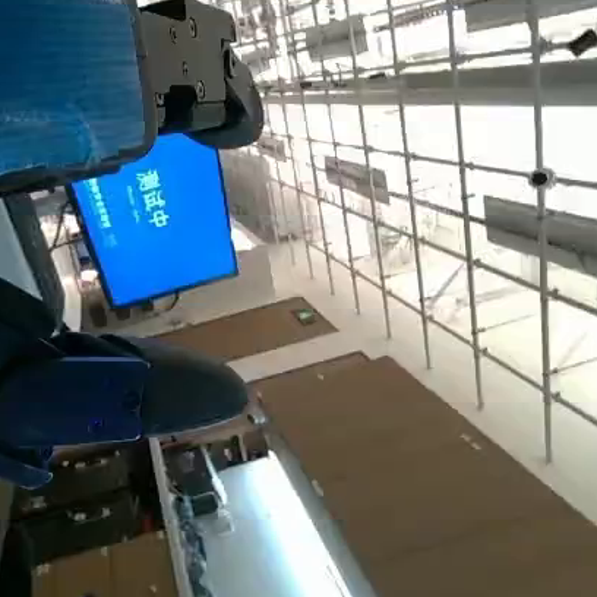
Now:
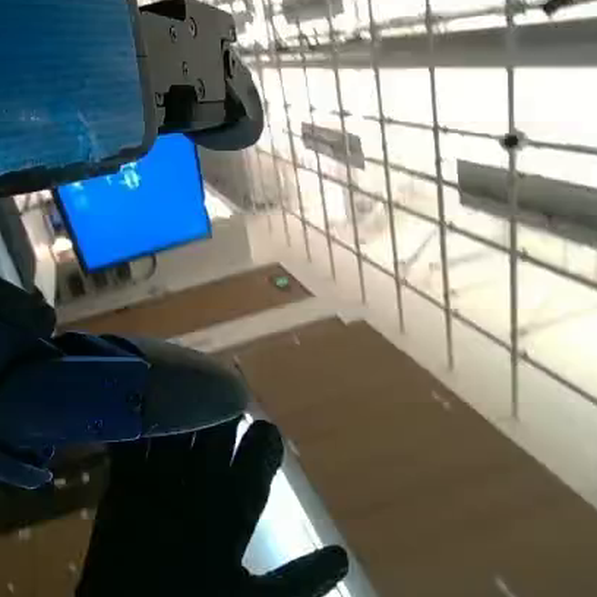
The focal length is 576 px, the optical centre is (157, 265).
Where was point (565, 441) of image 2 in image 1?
out of view
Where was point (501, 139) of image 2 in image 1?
[529, 176]
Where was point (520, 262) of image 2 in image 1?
[551, 300]
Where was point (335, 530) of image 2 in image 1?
[359, 570]
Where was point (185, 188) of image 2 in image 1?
[211, 222]
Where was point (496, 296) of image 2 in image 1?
[527, 334]
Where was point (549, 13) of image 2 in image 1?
[576, 53]
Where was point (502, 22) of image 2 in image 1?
[528, 61]
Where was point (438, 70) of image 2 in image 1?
[463, 107]
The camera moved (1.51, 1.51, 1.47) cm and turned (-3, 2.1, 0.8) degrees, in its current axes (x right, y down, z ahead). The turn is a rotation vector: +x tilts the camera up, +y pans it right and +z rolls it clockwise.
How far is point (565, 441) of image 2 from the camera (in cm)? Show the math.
In image 1: out of view, so can't triangulate
Estimated depth ~ 270.9 cm
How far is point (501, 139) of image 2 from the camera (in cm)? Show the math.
In image 1: (529, 176)
Lens distortion: small
With the camera's turn undone = (529, 176) rotated by (3, -2.1, -0.8) degrees = (502, 142)
Disparity in y = 142 - 139 = 3 px, too small to triangulate
Estimated depth ~ 275.0 cm
